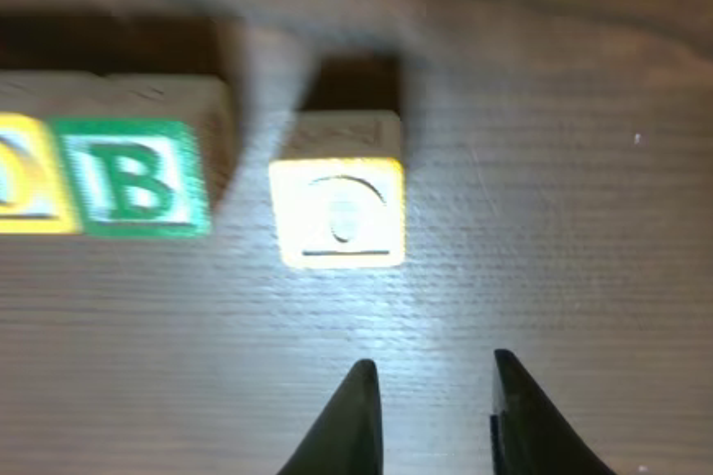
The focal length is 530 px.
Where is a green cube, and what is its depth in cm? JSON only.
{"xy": [133, 158], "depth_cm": 11.6}
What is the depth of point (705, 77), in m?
0.145
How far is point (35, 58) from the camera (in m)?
0.134
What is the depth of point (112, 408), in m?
0.197
